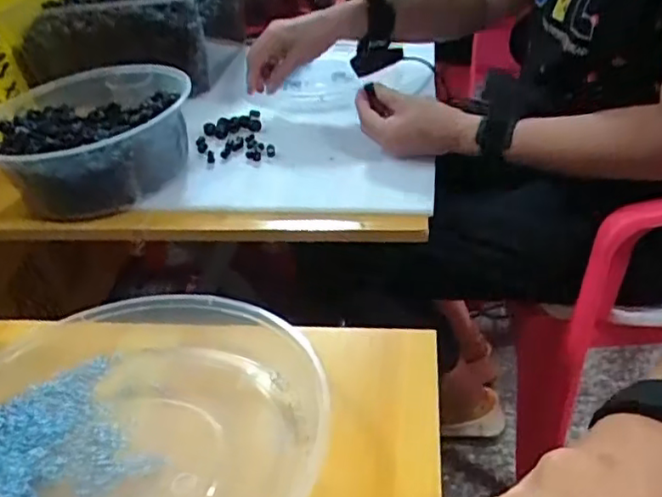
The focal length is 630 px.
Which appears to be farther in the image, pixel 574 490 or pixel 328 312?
pixel 328 312

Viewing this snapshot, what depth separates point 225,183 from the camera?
2.436ft

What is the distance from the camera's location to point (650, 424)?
0.251m

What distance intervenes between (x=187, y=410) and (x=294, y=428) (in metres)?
0.074

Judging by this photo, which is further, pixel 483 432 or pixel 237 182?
pixel 483 432

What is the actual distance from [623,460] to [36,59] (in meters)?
0.966

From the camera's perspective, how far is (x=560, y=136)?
63.2 centimetres

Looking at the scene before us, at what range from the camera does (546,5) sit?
2.210 ft

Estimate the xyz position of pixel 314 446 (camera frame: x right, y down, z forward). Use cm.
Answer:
(-1.0, 11.2, 35.5)

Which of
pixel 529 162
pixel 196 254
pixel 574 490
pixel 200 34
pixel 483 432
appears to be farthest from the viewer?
pixel 483 432

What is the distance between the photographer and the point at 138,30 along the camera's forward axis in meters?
0.870

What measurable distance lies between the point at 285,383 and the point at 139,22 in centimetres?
64.6

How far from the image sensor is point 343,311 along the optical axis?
2.635ft

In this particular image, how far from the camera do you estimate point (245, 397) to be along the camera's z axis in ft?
1.324

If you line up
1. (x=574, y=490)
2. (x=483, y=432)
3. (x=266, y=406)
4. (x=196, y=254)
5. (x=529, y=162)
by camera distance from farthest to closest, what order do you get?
1. (x=483, y=432)
2. (x=196, y=254)
3. (x=529, y=162)
4. (x=266, y=406)
5. (x=574, y=490)

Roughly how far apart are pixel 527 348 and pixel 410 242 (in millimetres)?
178

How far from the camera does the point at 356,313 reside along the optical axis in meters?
0.805

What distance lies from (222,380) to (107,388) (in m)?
0.074

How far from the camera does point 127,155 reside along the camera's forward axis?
0.653 metres

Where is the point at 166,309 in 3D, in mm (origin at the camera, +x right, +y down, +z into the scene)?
(-114, 42, 437)

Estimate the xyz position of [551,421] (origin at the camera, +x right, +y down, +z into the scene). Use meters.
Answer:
(0.245, 0.193, 0.703)

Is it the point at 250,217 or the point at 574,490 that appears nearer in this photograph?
the point at 574,490

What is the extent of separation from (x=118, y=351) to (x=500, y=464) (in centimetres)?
69.9
